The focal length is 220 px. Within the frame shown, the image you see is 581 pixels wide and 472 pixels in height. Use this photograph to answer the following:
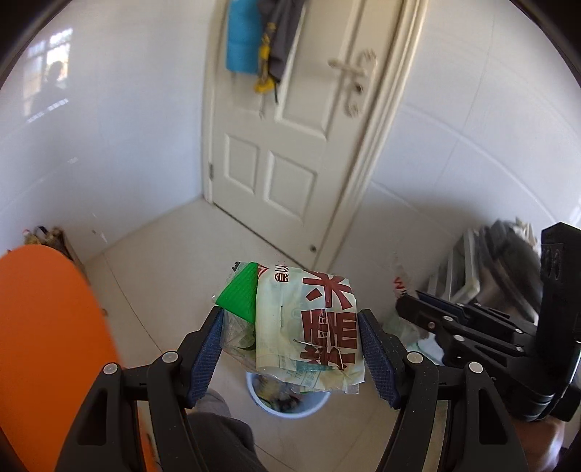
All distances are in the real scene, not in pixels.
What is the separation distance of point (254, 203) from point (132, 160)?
2.091 feet

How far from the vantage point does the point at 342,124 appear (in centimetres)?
62.6

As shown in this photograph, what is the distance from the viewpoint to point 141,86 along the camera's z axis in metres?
0.597

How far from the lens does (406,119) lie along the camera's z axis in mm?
494

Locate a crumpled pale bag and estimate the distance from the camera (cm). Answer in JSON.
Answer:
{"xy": [312, 323], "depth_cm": 10.4}

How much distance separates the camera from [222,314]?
105mm

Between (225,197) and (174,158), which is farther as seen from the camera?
(225,197)

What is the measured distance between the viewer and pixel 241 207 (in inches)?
46.40

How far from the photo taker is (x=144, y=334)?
72.5 cm

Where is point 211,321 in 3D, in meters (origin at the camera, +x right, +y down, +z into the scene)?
(-0.036, 0.034, 0.097)

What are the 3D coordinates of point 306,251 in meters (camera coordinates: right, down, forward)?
(0.071, 0.017, 1.033)

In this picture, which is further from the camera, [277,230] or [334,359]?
[277,230]

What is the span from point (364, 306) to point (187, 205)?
112.4 cm

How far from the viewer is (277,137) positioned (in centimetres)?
80.6

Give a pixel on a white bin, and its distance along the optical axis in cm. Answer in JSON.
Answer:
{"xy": [291, 405], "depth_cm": 63.2}

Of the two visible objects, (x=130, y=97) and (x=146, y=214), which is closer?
(x=130, y=97)

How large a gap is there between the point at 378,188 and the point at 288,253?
22.99 inches

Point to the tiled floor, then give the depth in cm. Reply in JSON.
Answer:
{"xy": [174, 254], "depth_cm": 102.8}

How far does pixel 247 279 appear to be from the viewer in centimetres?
11.3

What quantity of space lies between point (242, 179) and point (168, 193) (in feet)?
1.404
